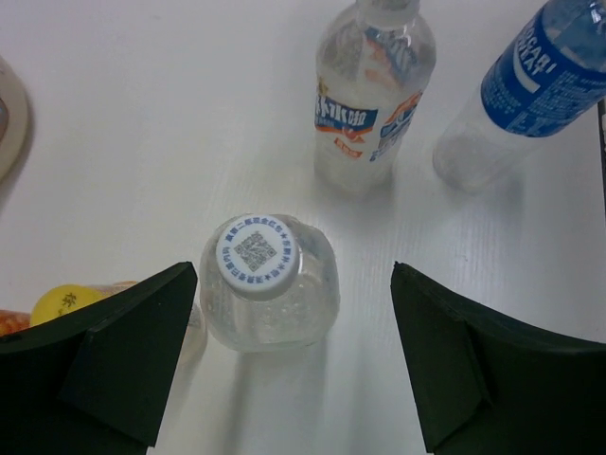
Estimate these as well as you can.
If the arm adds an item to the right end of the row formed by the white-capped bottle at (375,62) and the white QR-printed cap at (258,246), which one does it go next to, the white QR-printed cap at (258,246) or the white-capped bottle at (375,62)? The white-capped bottle.
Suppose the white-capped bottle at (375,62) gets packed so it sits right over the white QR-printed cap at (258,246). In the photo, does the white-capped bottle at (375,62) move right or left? Left.
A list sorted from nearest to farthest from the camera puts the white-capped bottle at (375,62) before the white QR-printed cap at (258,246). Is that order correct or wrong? Wrong.
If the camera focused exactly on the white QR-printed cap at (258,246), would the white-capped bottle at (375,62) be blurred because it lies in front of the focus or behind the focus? Behind the focus.
